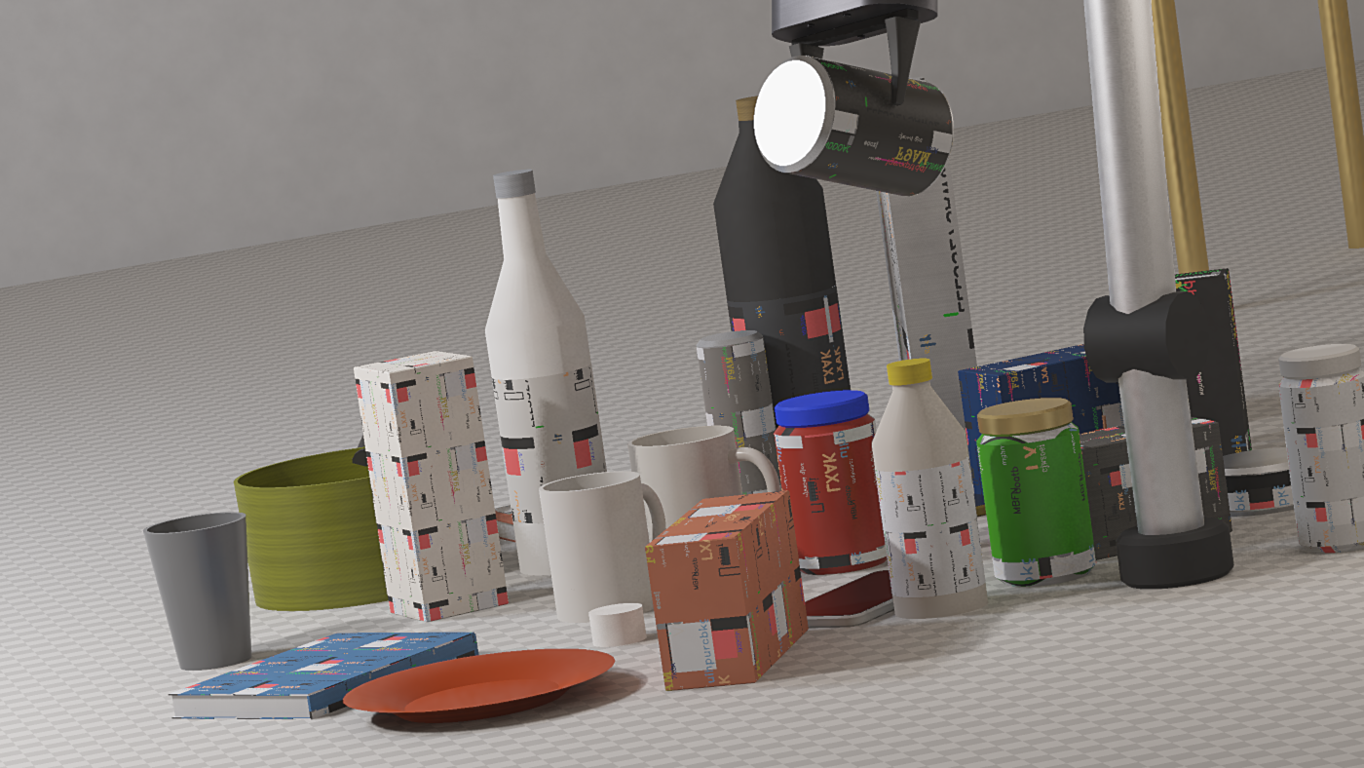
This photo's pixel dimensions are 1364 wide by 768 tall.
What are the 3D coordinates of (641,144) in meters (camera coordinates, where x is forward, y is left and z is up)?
(7.036, 0.051, 0.301)

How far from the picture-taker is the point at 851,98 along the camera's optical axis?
3477mm

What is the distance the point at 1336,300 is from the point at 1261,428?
681 mm

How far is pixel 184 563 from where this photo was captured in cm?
399.4

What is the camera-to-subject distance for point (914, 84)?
3.532 m

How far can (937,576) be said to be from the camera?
3.810 meters

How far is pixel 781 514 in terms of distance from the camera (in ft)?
12.447

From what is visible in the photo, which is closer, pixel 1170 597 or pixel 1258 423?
pixel 1170 597

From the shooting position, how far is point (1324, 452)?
3.828 metres

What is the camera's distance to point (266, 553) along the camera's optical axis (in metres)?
4.214

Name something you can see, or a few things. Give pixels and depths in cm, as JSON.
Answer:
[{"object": "bottle", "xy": [538, 371], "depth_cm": 418.4}, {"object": "mug", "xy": [599, 541], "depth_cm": 397.4}]

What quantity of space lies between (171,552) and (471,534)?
0.757 ft

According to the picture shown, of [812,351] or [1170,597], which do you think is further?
[812,351]

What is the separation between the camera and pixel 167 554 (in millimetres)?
3997

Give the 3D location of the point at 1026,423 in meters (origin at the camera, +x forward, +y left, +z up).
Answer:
(3.858, -0.237, -0.027)

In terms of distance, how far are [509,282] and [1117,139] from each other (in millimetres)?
598

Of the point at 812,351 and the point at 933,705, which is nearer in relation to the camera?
the point at 933,705

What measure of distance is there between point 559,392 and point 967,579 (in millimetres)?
486
